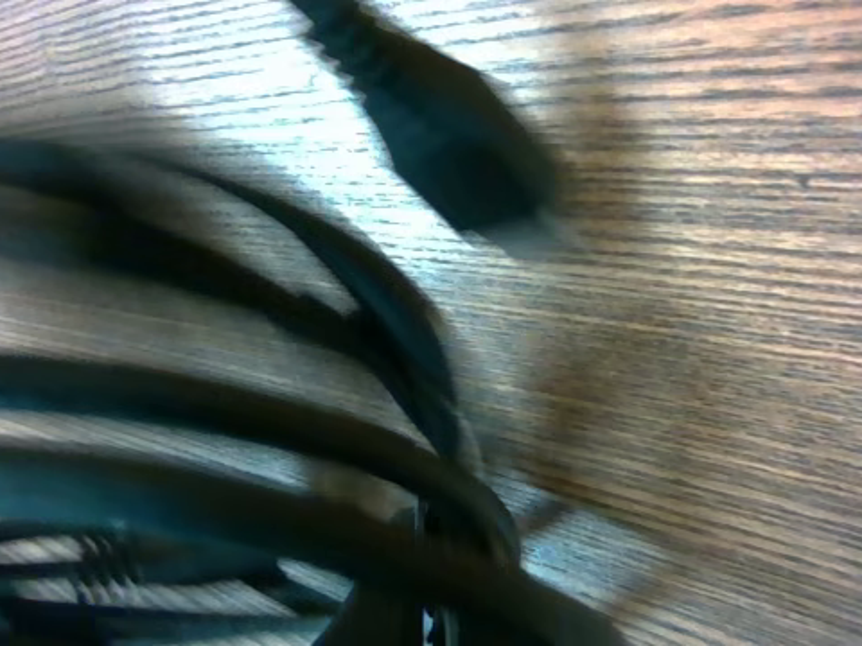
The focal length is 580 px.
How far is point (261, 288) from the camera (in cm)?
13.6
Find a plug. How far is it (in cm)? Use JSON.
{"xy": [469, 158], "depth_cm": 10.5}
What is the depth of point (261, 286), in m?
0.136
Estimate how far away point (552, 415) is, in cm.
10.4
